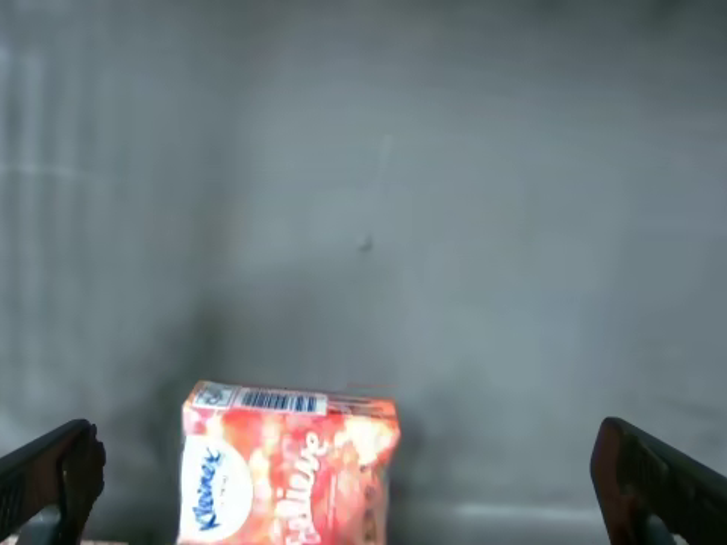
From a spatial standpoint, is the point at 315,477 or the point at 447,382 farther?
the point at 447,382

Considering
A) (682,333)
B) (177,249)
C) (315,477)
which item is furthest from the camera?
(682,333)

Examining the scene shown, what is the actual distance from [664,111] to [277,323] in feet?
0.541

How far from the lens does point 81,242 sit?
0.178m

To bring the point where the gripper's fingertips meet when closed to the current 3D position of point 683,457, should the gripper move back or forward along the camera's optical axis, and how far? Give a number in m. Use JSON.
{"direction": "back", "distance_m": 0.019}

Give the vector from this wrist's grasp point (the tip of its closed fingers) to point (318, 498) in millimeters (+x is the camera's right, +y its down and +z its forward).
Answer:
(-11, 40, 64)

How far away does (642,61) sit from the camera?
18.0cm

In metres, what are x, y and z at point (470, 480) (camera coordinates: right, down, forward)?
(0.043, 0.085, 0.200)

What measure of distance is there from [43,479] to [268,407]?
0.294 feet

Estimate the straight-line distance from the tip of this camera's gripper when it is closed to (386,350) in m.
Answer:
0.097

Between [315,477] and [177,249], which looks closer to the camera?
[315,477]

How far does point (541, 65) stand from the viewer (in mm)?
178

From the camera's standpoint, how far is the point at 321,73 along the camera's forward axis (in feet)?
0.571

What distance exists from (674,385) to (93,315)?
0.232 meters

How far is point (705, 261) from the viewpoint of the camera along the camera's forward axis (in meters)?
0.199

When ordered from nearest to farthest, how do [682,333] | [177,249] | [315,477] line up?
1. [315,477]
2. [177,249]
3. [682,333]

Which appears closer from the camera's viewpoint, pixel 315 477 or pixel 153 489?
pixel 315 477

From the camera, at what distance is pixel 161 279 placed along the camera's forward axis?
182mm

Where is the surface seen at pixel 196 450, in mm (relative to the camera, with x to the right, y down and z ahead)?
(-55, 58, 158)

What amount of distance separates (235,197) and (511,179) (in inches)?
4.07

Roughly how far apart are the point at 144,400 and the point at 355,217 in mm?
108

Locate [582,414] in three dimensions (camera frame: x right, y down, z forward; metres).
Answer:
(0.088, 0.057, 0.200)

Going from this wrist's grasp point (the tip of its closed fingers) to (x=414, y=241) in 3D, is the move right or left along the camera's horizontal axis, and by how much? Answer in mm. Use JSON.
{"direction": "right", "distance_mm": 23}

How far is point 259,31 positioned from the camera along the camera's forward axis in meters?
0.170

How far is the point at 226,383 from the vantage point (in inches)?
7.39

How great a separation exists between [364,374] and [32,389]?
0.420 feet

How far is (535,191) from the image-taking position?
189 mm
